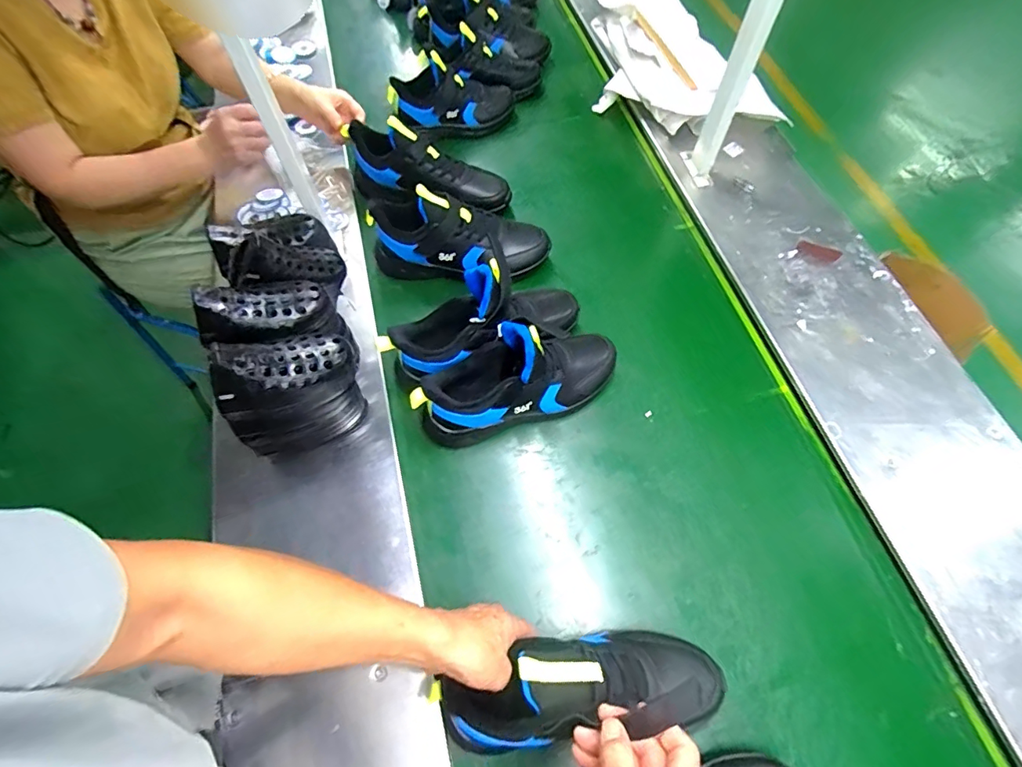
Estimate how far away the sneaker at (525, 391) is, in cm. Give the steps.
Opposite edges: (411, 408), (612, 343)
True span across the view ≈ 28.0 cm
Span in pixels = √((612 − 411)² + (408 − 343)²) = 211 px
Focal length ≈ 490 px
Distance = focal length × true span / span in pixels = 490 × 28.0 / 211 = 65.0 cm
